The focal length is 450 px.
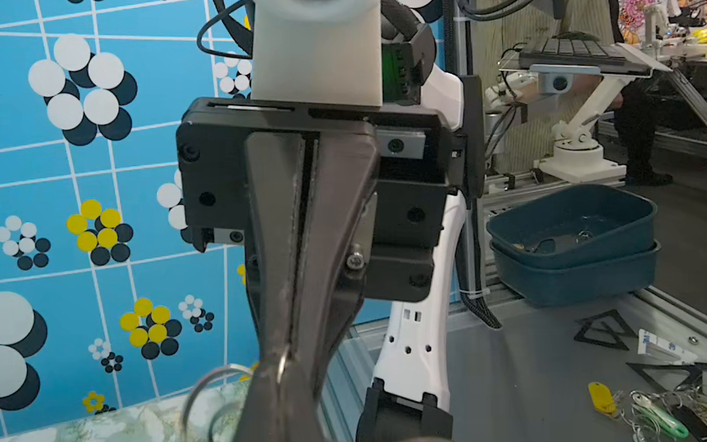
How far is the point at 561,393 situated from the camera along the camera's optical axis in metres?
0.676

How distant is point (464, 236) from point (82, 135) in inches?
23.94

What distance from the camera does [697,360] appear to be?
717 millimetres

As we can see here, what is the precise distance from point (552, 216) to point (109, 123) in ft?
2.648

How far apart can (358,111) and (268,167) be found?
46 mm

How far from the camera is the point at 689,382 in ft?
2.238

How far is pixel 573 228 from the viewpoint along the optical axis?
95.7cm

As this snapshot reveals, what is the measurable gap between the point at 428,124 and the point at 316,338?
93mm

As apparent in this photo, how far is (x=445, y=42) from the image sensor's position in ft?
2.274

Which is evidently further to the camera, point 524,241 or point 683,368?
point 524,241

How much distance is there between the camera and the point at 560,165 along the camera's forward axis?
1279 mm

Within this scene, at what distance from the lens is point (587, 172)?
1.226 m

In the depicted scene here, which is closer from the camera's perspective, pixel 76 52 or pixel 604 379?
pixel 76 52

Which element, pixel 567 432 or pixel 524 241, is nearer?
pixel 567 432

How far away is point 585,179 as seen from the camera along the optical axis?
47.97 inches

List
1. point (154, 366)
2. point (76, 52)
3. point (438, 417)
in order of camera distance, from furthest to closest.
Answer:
point (154, 366) → point (76, 52) → point (438, 417)

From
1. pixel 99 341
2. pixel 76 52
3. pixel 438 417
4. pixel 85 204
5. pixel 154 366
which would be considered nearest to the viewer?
pixel 438 417

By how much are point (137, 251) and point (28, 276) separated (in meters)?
0.155

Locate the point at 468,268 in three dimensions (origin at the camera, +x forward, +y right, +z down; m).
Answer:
(0.811, 0.180, 0.062)

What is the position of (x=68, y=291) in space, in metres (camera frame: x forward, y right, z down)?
(0.631, -0.417, 0.097)

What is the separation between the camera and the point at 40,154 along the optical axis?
55.3cm

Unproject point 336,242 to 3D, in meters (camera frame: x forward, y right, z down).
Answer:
(0.123, -0.005, 0.004)

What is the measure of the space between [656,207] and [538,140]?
522 millimetres
